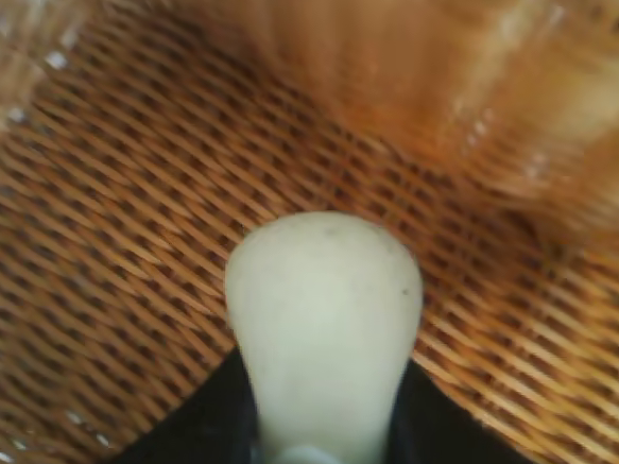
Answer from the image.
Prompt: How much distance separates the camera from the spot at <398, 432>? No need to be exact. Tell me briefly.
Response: 0.08 m, roughly.

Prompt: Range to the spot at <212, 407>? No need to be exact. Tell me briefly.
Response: 0.08 m from the camera.

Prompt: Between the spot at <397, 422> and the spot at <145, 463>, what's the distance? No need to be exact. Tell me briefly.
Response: Roughly 0.03 m in a straight line.

